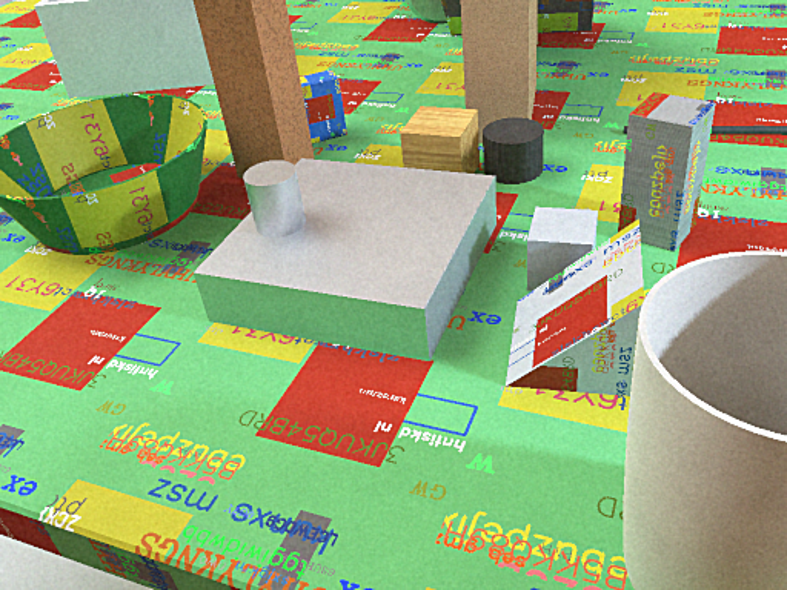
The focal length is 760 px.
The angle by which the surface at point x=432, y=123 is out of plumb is 90°.
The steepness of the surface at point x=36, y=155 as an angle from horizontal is 69°.
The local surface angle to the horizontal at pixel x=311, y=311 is 90°.
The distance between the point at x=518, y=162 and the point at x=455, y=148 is 4.3 centimeters.
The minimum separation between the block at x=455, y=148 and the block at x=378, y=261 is 3.2 centimeters.
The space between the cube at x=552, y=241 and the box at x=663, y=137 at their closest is 2.8 centimeters.
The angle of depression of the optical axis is 37°.
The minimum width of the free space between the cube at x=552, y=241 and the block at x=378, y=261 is 3.0 centimeters.
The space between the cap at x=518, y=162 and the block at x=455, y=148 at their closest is 0.5 centimeters.
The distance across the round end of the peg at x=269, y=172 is 2.8 centimeters.
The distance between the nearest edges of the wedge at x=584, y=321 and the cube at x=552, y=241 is 0.7 centimeters.
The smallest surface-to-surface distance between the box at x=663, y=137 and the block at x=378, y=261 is 7.1 centimeters.
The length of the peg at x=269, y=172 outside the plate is 3.2 centimeters.
